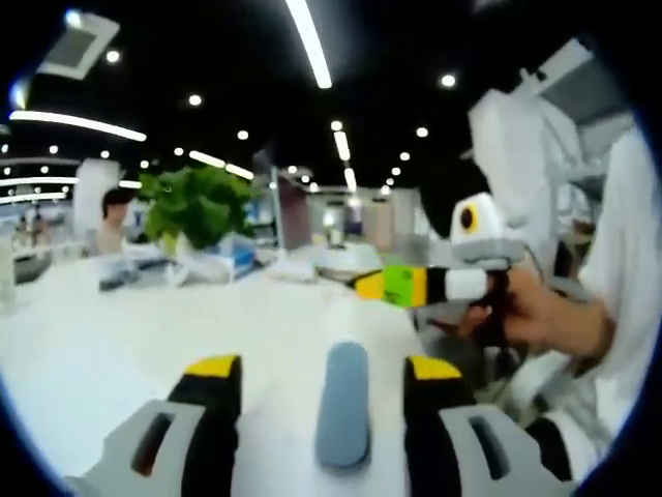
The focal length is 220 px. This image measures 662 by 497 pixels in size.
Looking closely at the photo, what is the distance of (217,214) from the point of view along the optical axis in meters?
0.41

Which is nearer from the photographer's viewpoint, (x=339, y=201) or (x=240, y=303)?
(x=240, y=303)

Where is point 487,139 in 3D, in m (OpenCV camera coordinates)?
(1.916, -1.420, 1.858)

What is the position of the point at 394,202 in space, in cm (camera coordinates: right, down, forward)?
(162.6, -135.2, 520.0)

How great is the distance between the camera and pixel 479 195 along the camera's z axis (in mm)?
175

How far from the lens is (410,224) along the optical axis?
5215 mm

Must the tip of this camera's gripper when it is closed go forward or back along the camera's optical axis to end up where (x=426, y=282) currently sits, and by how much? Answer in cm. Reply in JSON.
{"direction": "forward", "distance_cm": 2.2}

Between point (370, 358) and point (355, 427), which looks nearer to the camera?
point (355, 427)

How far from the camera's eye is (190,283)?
0.38 meters

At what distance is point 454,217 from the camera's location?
21.5 cm

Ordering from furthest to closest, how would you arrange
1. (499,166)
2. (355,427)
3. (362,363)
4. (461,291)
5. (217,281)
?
(499,166), (217,281), (461,291), (362,363), (355,427)

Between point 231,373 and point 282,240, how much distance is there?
48.2 centimetres

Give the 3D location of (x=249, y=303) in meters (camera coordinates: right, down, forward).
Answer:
(-0.120, 0.071, 0.314)

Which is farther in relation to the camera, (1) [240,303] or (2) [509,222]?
(1) [240,303]

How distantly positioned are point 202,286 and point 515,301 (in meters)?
0.48

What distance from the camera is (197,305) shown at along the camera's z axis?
0.28 metres

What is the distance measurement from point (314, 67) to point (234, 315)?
2613 millimetres

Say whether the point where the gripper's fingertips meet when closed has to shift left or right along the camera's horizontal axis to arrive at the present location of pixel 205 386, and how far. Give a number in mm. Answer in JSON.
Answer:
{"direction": "left", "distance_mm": 48}

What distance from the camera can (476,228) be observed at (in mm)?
179

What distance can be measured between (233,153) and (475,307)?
539.1 centimetres

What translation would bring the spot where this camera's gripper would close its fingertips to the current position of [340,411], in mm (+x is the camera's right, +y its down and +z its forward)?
(8, 19, -43)

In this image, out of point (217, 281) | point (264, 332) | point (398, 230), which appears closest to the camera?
point (264, 332)

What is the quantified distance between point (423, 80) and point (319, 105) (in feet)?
5.44

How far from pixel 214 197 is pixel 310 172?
16.202 ft

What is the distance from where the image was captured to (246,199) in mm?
508

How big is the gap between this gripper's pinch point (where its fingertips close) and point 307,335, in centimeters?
11.5

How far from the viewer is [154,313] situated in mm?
231
